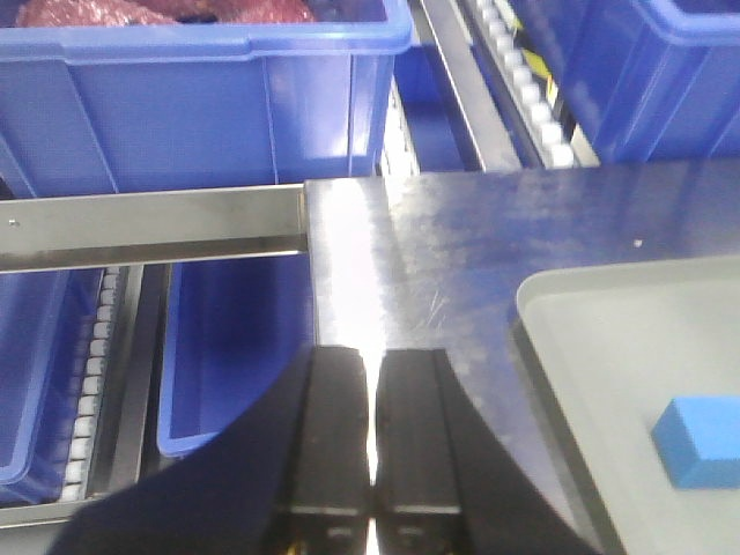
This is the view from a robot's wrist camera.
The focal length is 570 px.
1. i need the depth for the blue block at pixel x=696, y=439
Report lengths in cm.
28.3 cm
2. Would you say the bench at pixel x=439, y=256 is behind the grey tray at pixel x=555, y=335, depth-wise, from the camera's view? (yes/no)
yes
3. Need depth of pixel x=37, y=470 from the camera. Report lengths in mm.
822 mm
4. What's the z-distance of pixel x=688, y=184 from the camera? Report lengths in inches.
20.0 in
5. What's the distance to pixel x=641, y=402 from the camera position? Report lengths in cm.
34.0 cm
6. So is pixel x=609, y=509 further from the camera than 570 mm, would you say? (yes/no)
no
